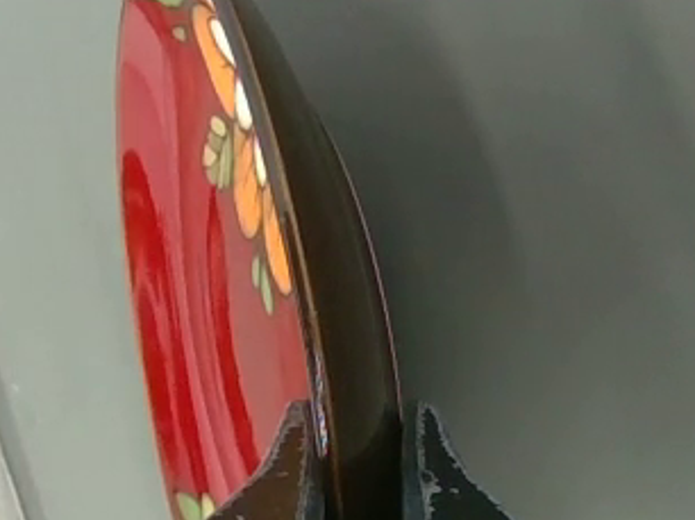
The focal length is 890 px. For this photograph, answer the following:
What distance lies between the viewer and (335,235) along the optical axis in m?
0.127

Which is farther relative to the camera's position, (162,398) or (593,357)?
(162,398)

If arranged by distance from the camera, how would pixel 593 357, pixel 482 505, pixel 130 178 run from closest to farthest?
1. pixel 482 505
2. pixel 593 357
3. pixel 130 178

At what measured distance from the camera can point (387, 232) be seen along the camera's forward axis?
19.6 centimetres

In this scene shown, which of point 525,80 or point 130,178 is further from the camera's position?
point 130,178

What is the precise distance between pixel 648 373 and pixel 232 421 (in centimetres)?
8.7

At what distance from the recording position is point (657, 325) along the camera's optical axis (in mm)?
161

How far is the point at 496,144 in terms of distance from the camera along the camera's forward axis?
0.178 m

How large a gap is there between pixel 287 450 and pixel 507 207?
0.082m

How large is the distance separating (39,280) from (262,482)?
195 mm

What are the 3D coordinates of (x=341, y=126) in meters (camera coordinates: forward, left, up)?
(0.202, 0.001, 0.030)

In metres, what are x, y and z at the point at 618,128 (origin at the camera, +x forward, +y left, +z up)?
(0.162, -0.050, 0.024)

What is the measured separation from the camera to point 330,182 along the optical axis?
0.132 metres

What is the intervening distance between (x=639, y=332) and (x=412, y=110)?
6.6cm

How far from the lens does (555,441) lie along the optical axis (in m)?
0.175

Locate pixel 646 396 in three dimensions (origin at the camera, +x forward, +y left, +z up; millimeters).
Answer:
(163, -56, -26)

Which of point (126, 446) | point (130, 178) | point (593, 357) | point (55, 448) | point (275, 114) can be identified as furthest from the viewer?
point (55, 448)

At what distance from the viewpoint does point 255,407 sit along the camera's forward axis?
17.9cm

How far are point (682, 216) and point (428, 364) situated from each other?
0.063m

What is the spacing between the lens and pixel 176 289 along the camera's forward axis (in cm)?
20.8

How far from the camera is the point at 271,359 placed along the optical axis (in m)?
0.169

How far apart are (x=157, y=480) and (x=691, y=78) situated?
0.586 ft

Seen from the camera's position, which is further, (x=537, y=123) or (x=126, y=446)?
(x=126, y=446)
